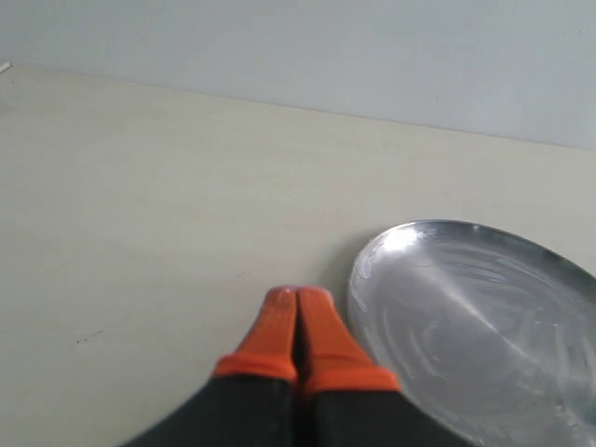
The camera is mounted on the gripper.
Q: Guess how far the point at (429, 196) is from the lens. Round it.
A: Relative to the camera, the point at (429, 196) sits at a depth of 20 inches.
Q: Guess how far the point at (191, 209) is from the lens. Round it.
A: Relative to the camera, the point at (191, 209) sits at a depth of 16 inches.
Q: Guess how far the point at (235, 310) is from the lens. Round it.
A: Relative to the camera, the point at (235, 310) sits at a depth of 13 inches.
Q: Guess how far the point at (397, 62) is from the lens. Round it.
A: Relative to the camera, the point at (397, 62) sits at a depth of 24 inches.
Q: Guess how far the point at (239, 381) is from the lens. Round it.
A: Relative to the camera, the point at (239, 381) sits at a depth of 3 inches.
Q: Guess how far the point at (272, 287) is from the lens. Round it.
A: Relative to the camera, the point at (272, 287) sits at a depth of 14 inches.
